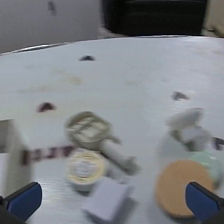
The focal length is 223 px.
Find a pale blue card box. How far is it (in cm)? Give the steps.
Location: (108, 204)
Opposite edges: (96, 222), (115, 180)
Span in pixels = √((115 - 96)² + (222 - 180)²) = 46 px
Real span ≈ 5.0 cm
Depth = focal length · real span / span in pixels = 223 · 5.0 / 46 = 24.2 cm
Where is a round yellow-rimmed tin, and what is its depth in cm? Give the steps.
Location: (85, 168)
Opposite edges: (69, 182), (100, 153)
Span in pixels = √((100 - 69)² + (182 - 153)²) = 42 px
Real span ≈ 5.2 cm
Depth = focal length · real span / span in pixels = 223 · 5.2 / 42 = 27.6 cm
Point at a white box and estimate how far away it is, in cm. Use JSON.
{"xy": [14, 148], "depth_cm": 26.6}
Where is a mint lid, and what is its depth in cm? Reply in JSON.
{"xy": [211, 163], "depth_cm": 26.3}
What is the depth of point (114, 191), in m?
0.234
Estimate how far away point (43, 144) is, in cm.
31.2
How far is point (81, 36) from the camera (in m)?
1.096
